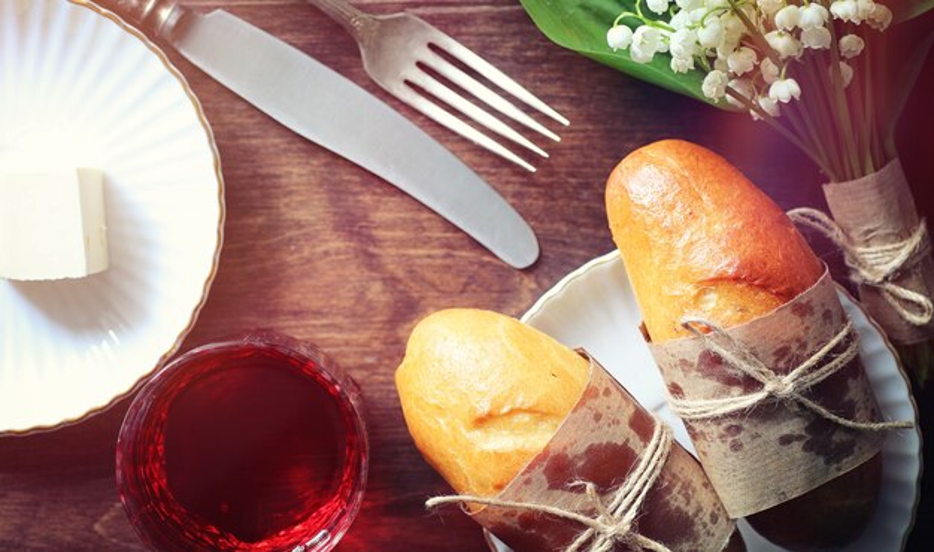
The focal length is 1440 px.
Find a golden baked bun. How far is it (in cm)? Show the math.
Pixel: (701, 239)
Edge pixels: (613, 172), (787, 302)
Size in the image = √((787 - 613)² + (302 - 172)²) = 217 px
Physical size ≈ 6.9 cm
Depth = focal length · physical size / size in the image = 1440 · 6.9 / 217 = 45.8 cm
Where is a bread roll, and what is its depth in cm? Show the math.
Pixel: (485, 394)
Edge pixels: (422, 452), (549, 337)
Size in the image = √((549 - 422)² + (452 - 337)²) = 171 px
Physical size ≈ 5.5 cm
Depth = focal length · physical size / size in the image = 1440 · 5.5 / 171 = 46.3 cm
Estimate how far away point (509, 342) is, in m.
0.46
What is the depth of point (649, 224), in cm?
46.1
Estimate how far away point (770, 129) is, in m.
0.53
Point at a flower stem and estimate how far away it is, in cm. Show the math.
Pixel: (842, 109)
Edge pixels: (830, 24), (852, 179)
Size in the image = √((852 - 830)² + (179 - 24)²) = 157 px
Physical size ≈ 5.2 cm
Depth = focal length · physical size / size in the image = 1440 · 5.2 / 157 = 47.7 cm
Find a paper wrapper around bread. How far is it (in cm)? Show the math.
Pixel: (775, 428)
Edge pixels: (745, 515), (825, 270)
Size in the image = √((825 - 745)² + (515 - 270)²) = 258 px
Physical size ≈ 8.2 cm
Depth = focal length · physical size / size in the image = 1440 · 8.2 / 258 = 45.8 cm
